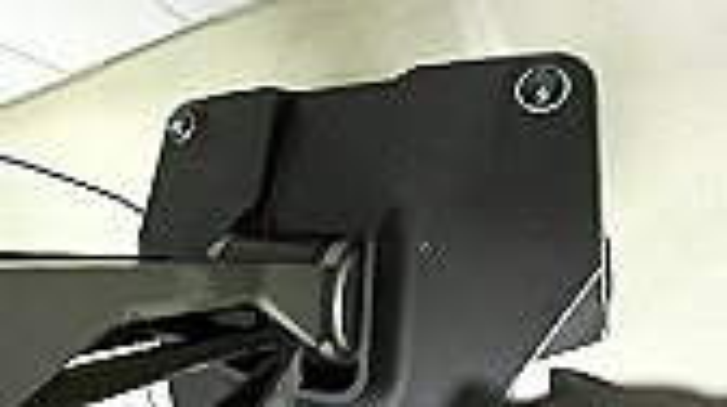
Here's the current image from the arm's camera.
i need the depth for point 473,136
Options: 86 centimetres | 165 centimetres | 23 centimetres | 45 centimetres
45 centimetres
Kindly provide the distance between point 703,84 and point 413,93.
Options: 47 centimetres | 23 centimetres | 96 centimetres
47 centimetres
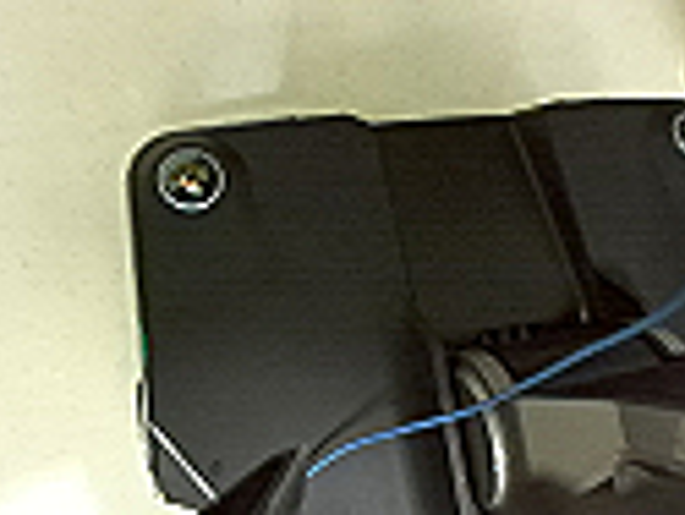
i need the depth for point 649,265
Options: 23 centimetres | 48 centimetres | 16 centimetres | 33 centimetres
48 centimetres
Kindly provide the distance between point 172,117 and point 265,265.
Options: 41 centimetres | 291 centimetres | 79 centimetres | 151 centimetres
41 centimetres
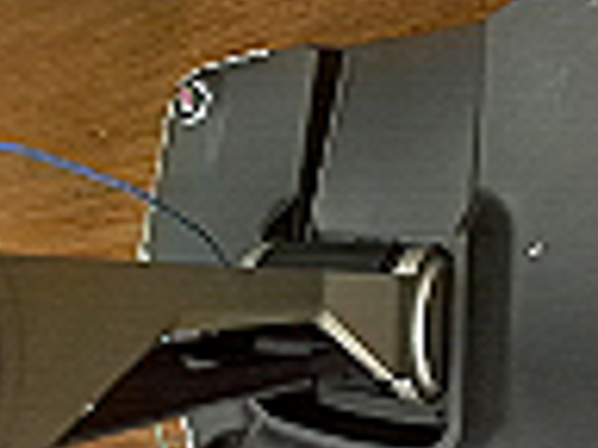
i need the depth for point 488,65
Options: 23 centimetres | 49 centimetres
49 centimetres
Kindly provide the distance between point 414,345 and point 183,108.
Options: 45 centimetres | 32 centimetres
45 centimetres
